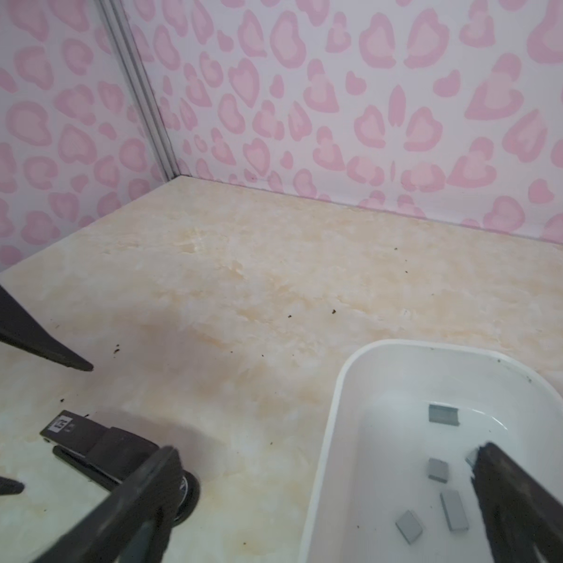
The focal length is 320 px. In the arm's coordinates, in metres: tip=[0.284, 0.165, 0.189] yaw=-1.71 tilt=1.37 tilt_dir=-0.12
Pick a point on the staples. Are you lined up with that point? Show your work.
Staples: pixel (455, 509)
Spot straight below the gripper: below the picture
Offset right in the picture: about 0.079 m
Offset up in the picture: about 0.039 m
Picture right, in the arm's axes = (cos(yaw), sin(yaw)) = (cos(-1.71), sin(-1.71)) = (-0.139, -0.990)
Picture up, in the arm's axes = (-sin(yaw), cos(yaw)) = (0.990, -0.139)
Move = offset right * picture right + offset up * picture up = 0.079 * (-0.139, -0.990) + 0.039 * (0.990, -0.139) = (0.028, -0.084) m
Goal = tip + move = (0.284, 0.165) + (0.028, -0.084) = (0.312, 0.081) m
Distance to move = sqrt(0.028^2 + (-0.084)^2) = 0.089 m
Lined up (within 0.02 m)? 0.089 >= 0.02, so no
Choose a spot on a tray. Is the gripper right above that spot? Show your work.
Tray: pixel (364, 360)
Spot straight below the gripper: below the picture
Offset right in the picture: about 0.025 m
Offset up in the picture: about 0.128 m
Picture right, in the arm's axes = (cos(yaw), sin(yaw)) = (cos(-1.71), sin(-1.71)) = (-0.139, -0.990)
Picture up, in the arm's axes = (-sin(yaw), cos(yaw)) = (0.990, -0.139)
Move = offset right * picture right + offset up * picture up = 0.025 * (-0.139, -0.990) + 0.128 * (0.990, -0.139) = (0.123, -0.043) m
Goal = tip + move = (0.284, 0.165) + (0.123, -0.043) = (0.407, 0.122) m
Distance to move = sqrt(0.123^2 + (-0.043)^2) = 0.130 m
Lined up (within 0.02 m)? 0.130 >= 0.02, so no
